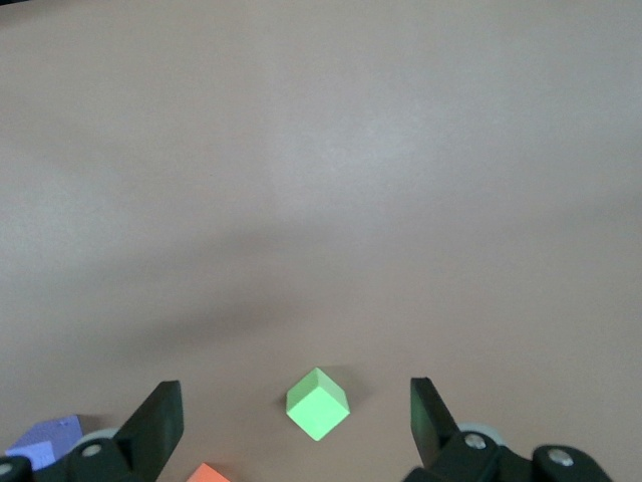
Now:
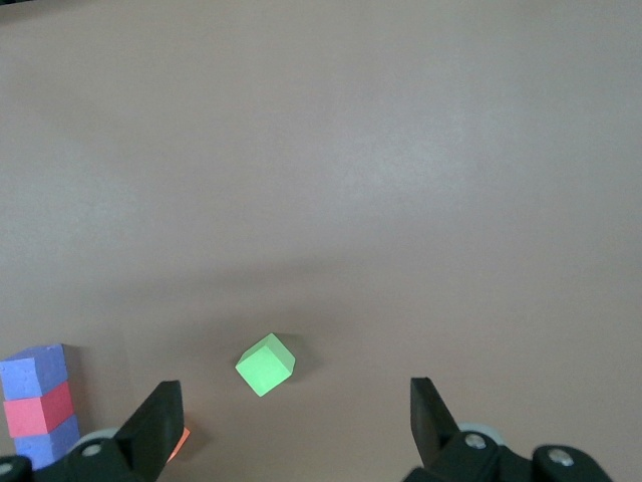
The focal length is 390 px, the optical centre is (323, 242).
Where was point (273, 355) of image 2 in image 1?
[326, 394]
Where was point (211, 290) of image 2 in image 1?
[245, 329]
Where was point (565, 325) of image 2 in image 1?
[615, 324]
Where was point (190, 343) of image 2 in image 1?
[226, 389]
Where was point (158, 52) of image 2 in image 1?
[160, 65]
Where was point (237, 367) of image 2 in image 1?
[288, 411]
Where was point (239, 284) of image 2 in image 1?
[276, 319]
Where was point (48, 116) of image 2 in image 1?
[32, 149]
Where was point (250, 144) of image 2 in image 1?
[276, 163]
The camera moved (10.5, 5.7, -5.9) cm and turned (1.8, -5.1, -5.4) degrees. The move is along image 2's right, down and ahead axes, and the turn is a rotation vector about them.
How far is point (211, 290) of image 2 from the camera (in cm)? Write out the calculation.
In image 1: (245, 329)
Lens distortion: small
Without the rotation = (245, 329) rotated by (-1.8, 5.1, 5.4) degrees = (272, 335)
Shift in x = 272 - 211 = 61 px
Pixels from centre = 272 - 323 = -51 px
Depth = (focal length * move right - pixels from centre * move ahead) / shift = (390 * 10.5 - (-51) * (-5.9)) / 61 = (4095 - 300.9) / 61 = 3794.1 / 61 = 62.2 cm
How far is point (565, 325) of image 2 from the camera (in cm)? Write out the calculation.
In image 1: (615, 324)
Lens distortion: small
Without the rotation = (615, 324) rotated by (-1.8, 5.1, 5.4) degrees = (665, 375)
Shift in x = 665 - 565 = 100 px
Pixels from centre = 665 - 323 = 342 px
Depth = (focal length * move right - pixels from centre * move ahead) / shift = (390 * 10.5 - 342 * (-5.9)) / 100 = (4095 - (-2017.8)) / 100 = 6112.8 / 100 = 61.1 cm
